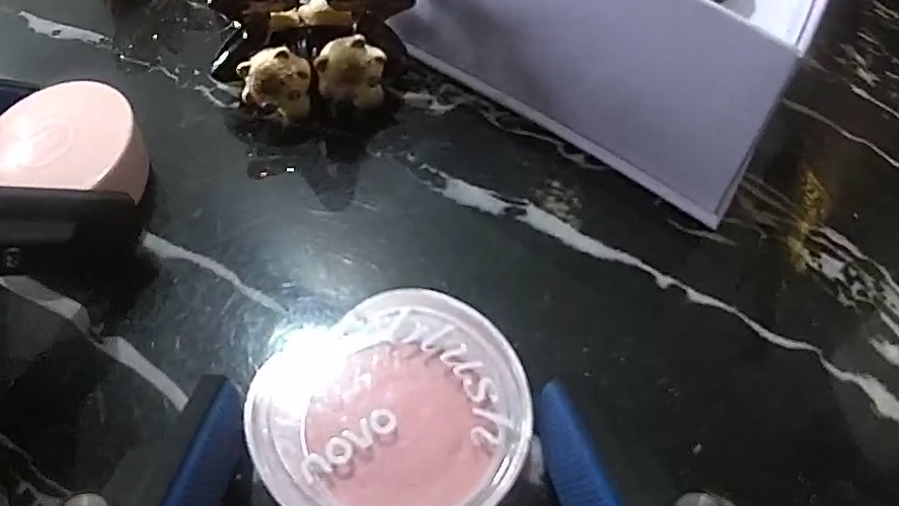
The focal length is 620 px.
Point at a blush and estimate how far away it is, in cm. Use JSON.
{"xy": [420, 472], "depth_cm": 10.8}
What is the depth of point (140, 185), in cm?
15.5
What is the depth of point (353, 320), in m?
0.125
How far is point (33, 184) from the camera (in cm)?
13.5
